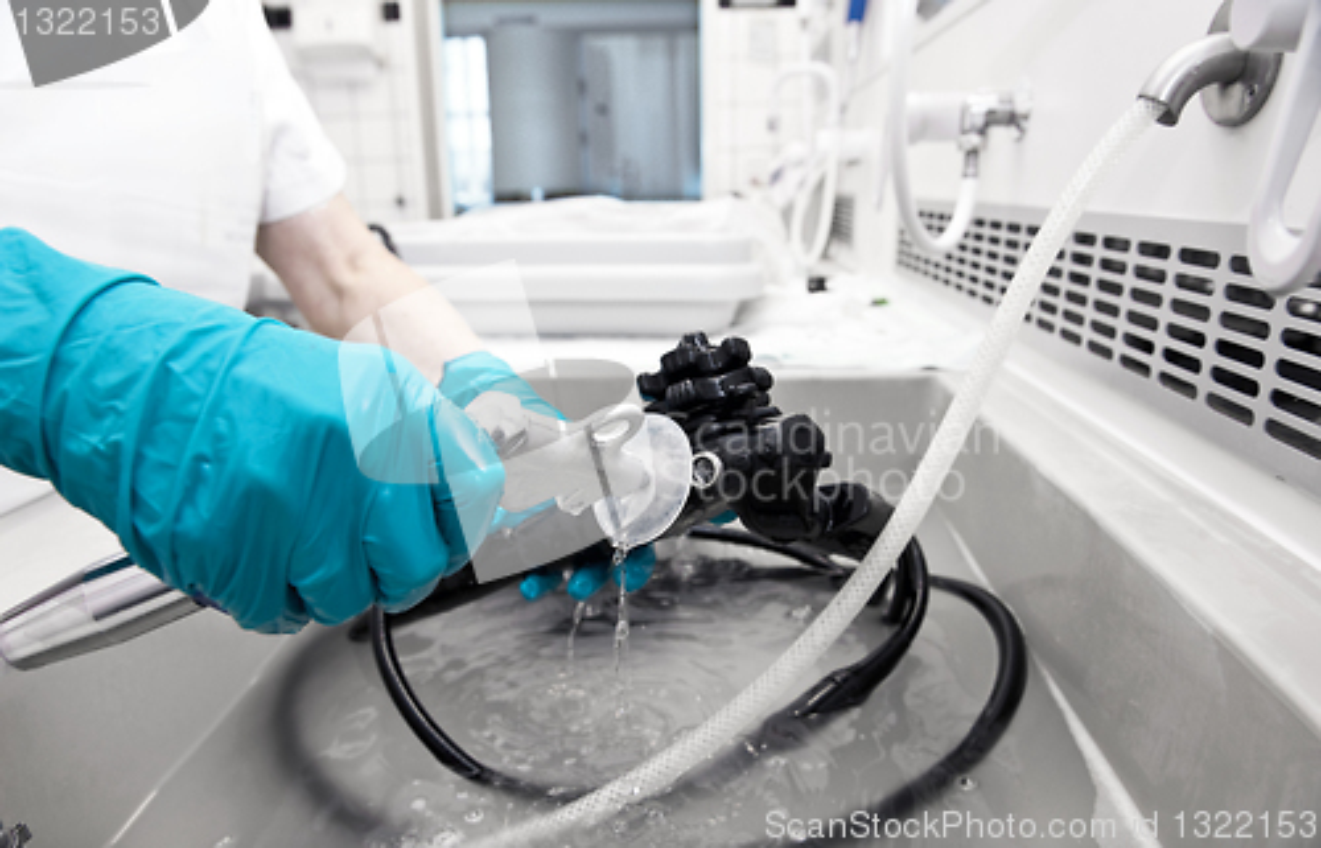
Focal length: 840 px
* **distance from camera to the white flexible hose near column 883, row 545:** 51 centimeters
